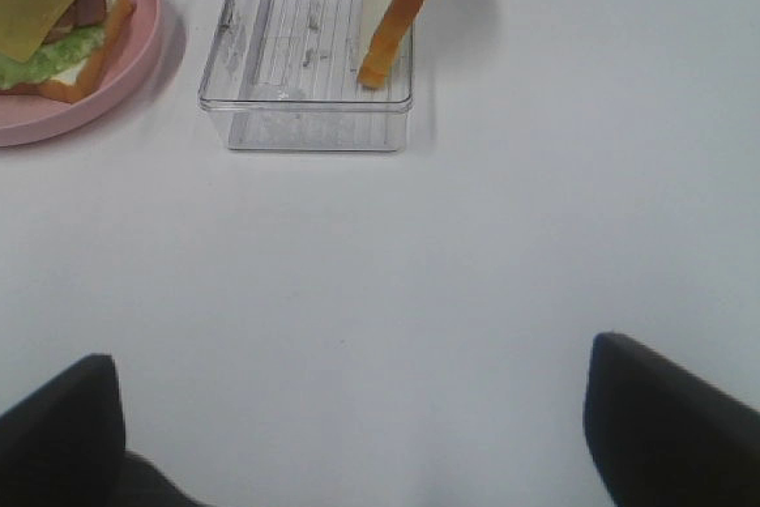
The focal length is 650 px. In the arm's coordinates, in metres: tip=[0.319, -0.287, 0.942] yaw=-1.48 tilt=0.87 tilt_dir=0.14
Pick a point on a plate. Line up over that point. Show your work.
Plate: pixel (148, 55)
Going straight down, the gripper lands at: (361, 505)
Offset right in the picture ≈ -0.142 m
Offset up in the picture ≈ 0.293 m
Picture right, in the arm's axes = (cos(yaw), sin(yaw)) = (cos(-1.48), sin(-1.48)) = (0.091, -0.996)
Picture up, in the arm's axes = (-sin(yaw), cos(yaw)) = (0.996, 0.091)
Move = offset right · picture right + offset up · picture up = -0.142 · (0.091, -0.996) + 0.293 · (0.996, 0.091) = (0.279, 0.168) m
Target = tip + move = (0.319, -0.287) + (0.279, 0.168) = (0.598, -0.119) m
Distance to move = √(0.279² + 0.168²) = 0.326 m
Lined up before the move (within 0.02 m)? 0.326 ≥ 0.02, so no
